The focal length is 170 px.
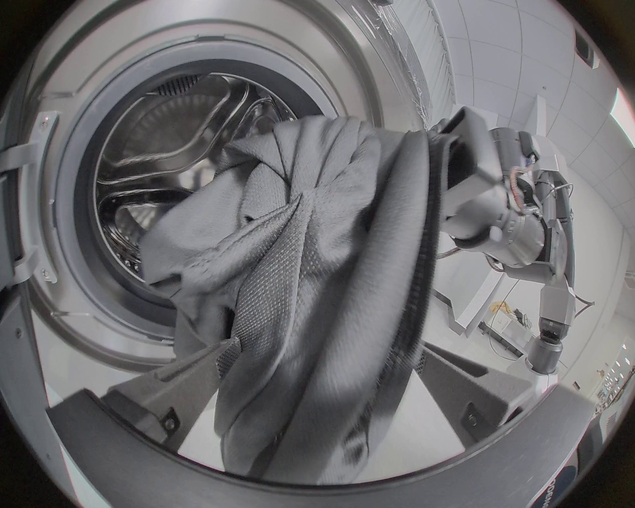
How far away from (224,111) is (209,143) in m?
0.082

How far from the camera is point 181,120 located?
23.1cm

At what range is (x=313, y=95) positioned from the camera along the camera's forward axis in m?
0.124

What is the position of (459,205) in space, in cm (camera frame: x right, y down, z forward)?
(8.0, -2.7, 7.6)

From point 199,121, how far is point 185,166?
10.2 cm

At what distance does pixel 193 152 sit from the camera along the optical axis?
0.900ft

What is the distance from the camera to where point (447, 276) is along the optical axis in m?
2.066

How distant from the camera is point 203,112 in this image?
0.254 m

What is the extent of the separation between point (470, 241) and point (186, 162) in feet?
1.503

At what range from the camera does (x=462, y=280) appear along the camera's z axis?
173.3 cm

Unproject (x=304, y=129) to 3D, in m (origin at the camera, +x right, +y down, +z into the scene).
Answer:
(-0.007, -0.071, 0.084)

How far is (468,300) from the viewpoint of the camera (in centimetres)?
132.9

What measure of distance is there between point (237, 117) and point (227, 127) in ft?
0.120

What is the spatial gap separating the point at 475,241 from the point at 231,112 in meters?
0.476

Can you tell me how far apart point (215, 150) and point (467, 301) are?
213.2 centimetres

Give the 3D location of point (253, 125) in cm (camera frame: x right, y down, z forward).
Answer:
(-15.6, -31.2, 34.3)

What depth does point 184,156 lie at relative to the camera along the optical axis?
26.7cm

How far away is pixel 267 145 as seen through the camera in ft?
0.278
